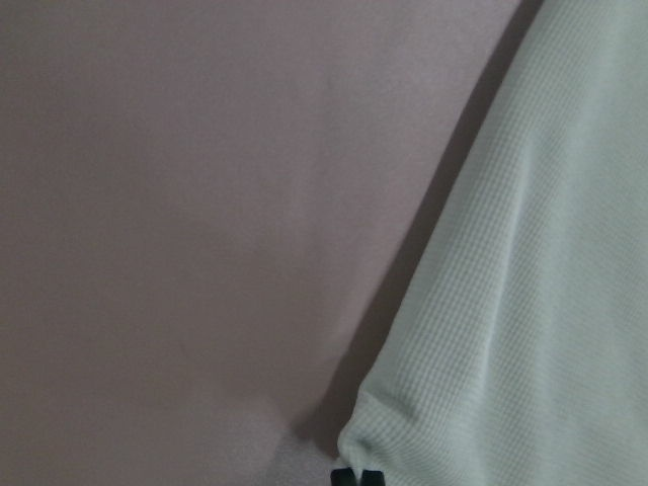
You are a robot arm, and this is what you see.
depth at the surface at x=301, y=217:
171 millimetres
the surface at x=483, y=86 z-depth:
193 millimetres
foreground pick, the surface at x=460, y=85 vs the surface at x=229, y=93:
the surface at x=229, y=93
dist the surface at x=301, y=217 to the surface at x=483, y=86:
94 millimetres
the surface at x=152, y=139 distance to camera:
158 millimetres
